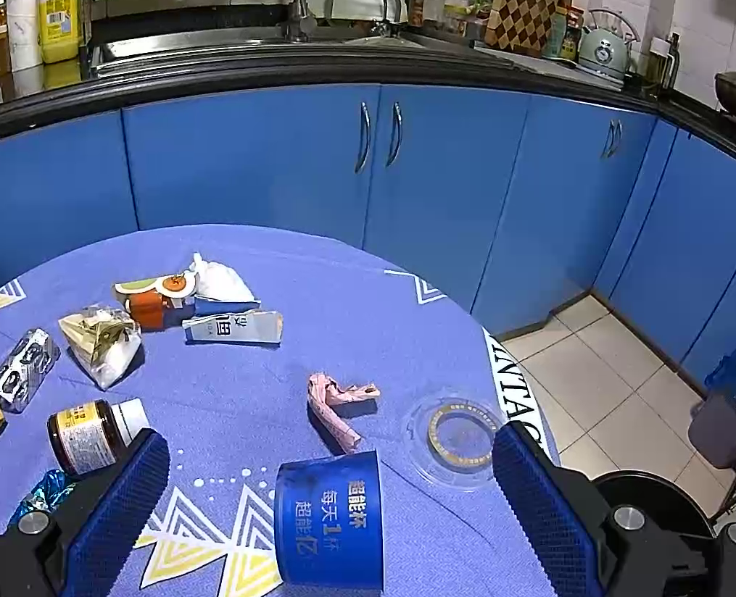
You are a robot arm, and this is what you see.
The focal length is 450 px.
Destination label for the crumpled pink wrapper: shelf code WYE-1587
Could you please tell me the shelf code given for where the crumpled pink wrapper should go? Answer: The shelf code for the crumpled pink wrapper is WYE-1587.
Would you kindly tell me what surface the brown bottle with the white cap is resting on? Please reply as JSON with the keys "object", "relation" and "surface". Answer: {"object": "brown bottle with white cap", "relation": "on", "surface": "table covered with a blue cloth"}
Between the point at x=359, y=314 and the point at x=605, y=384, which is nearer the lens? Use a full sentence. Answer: Between the point at x=605, y=384 and the point at x=359, y=314, the lens is nearest to the point at x=359, y=314.
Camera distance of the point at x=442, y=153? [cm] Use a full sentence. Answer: The distance between the lens and the point at x=442, y=153 is 75 centimeters.
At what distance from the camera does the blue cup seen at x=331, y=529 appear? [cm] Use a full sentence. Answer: From where the picture was taken, the blue cup seen at x=331, y=529 is about 18 centimeters away.
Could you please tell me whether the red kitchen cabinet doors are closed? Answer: The cabinet doors are closed, but they are blue rather than red.
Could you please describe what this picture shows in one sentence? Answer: A gripper reaches over a round table with a blue patterned cloth, on which assorted packaging, a brown bottle, a blue cup and a clear plastic lid are scattered, in a kitchen with blue cabinets.
